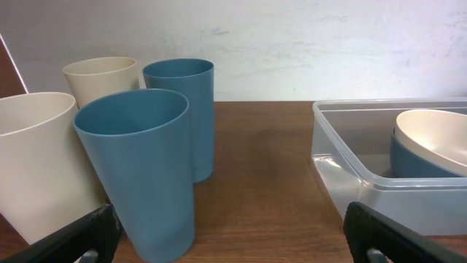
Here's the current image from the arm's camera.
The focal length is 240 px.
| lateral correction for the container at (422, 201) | right |
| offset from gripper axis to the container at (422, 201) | right 18.7 centimetres and down 9.2 centimetres |
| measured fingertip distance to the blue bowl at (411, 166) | 31.2 centimetres |
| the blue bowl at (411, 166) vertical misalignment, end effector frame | down 10.2 centimetres |
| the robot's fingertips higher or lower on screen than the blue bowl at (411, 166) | lower |
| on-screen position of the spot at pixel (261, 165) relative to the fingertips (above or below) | above |
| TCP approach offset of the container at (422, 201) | 10.8 centimetres |
